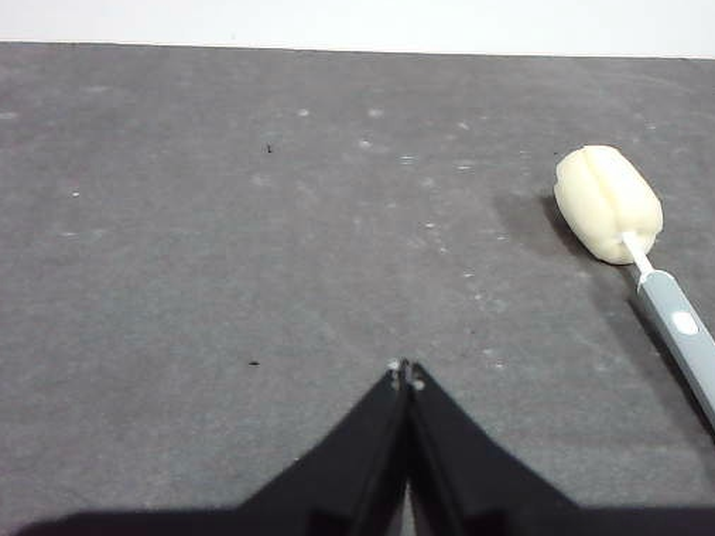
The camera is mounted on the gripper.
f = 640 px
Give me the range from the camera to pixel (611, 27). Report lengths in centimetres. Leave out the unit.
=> 71.8
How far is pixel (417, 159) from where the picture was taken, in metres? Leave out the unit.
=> 0.501
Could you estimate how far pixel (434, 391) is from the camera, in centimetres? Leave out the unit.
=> 11.3
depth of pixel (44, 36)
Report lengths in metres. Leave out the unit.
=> 0.694
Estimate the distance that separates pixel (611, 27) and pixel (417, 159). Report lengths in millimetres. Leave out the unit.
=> 379
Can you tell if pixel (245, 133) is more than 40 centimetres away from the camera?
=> yes
